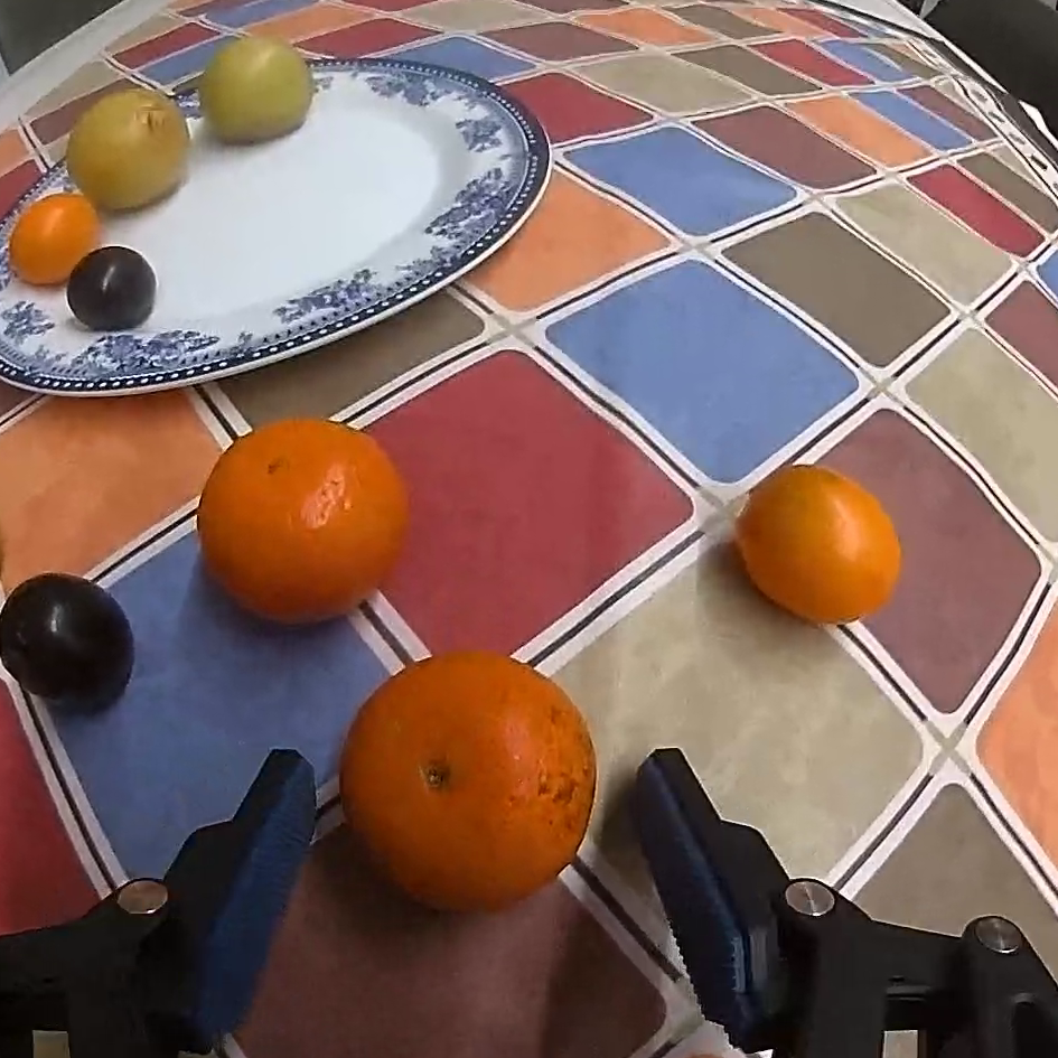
### Measure the width of the orange at (467, 759) from the image. No need to be exact.
about 4 cm

### which is nearer, the large green fruit at (131, 143) or the orange at (467, 759)
the orange

